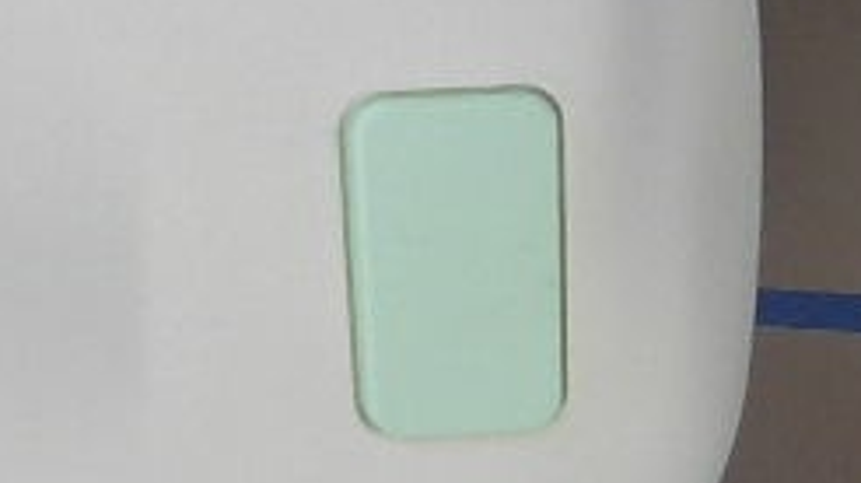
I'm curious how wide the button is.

The breadth of the button is about 2.6 centimeters.

